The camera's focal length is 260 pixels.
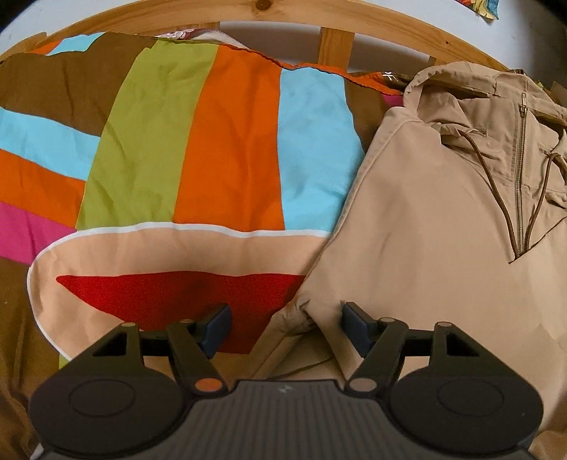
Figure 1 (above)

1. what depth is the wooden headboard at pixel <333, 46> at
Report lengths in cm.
29.6
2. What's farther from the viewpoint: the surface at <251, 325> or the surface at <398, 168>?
surface at <398, 168>
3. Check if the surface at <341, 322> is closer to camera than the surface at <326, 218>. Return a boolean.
true
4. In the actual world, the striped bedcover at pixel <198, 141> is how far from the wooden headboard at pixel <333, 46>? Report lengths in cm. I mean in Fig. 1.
25.3
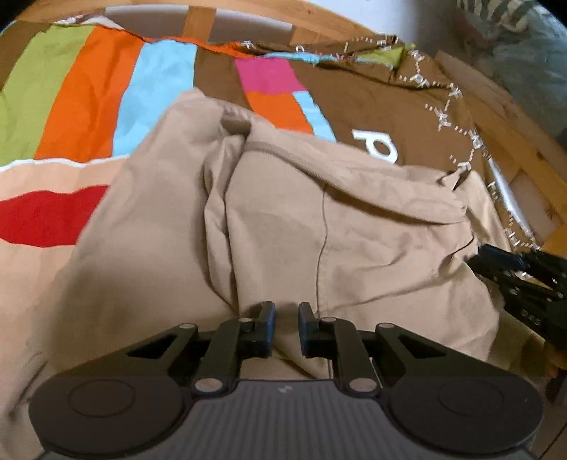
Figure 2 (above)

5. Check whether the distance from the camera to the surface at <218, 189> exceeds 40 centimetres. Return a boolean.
false
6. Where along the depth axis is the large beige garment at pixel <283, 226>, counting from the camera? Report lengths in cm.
17.1
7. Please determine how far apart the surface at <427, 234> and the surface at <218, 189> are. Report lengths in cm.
18.6
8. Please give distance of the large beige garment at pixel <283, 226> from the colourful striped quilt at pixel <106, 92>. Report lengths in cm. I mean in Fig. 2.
27.0
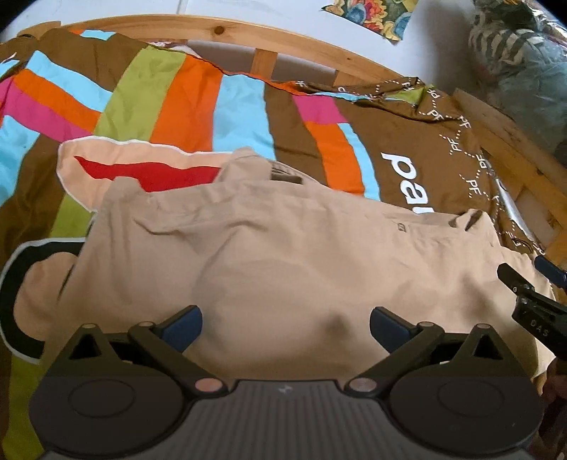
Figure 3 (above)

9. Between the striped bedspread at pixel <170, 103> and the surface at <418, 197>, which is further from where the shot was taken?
surface at <418, 197>
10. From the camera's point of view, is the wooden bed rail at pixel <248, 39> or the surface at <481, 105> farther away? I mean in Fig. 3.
surface at <481, 105>
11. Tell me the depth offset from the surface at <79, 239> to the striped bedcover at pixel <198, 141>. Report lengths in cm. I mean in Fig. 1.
6.6
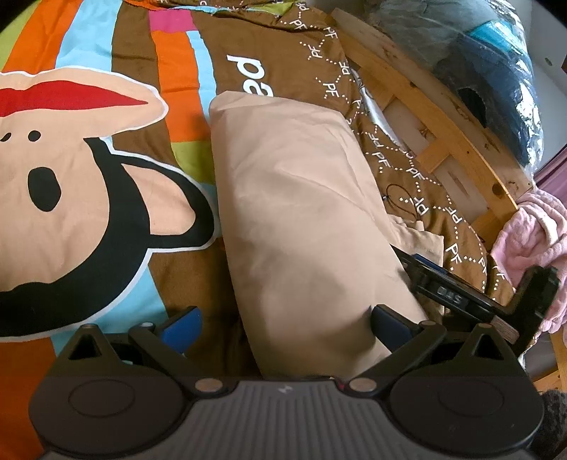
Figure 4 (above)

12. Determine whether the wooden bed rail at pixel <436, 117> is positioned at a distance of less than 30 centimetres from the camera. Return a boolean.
false
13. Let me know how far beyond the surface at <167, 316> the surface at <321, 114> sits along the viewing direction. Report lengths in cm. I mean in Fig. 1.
10.7
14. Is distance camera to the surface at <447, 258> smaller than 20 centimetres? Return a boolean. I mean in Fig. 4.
false
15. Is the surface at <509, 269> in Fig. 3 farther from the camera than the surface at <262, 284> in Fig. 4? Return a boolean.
true
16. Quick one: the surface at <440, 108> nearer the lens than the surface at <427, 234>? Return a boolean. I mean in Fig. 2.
false
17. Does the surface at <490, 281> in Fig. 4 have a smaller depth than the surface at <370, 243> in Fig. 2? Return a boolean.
false
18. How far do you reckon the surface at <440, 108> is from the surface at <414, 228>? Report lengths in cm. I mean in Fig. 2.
30.7
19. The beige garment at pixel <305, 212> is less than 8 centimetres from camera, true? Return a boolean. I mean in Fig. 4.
false
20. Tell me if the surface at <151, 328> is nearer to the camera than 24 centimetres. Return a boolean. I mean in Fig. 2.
true
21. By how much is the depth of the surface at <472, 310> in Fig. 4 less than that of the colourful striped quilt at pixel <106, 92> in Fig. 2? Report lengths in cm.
3.7
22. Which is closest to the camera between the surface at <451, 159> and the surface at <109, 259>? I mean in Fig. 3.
surface at <109, 259>
